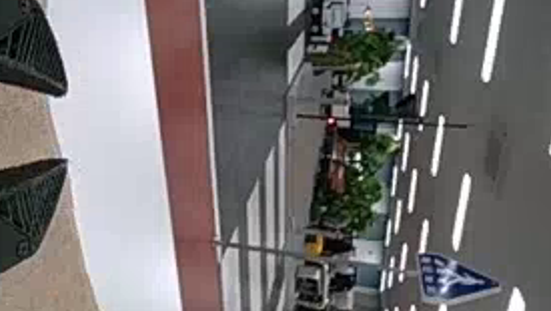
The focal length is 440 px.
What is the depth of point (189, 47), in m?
2.95
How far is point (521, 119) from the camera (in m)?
4.44
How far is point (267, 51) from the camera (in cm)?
523.0
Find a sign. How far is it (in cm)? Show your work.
Position in the image: (453, 283)
Edge pixels: (421, 278), (489, 278)
Span in pixels = 489 - 421 = 68 px
Real span ≈ 46.6 cm
Distance from the camera = focal length * real span / span in pixels = 440 * 46.6 / 68 = 301.5 cm
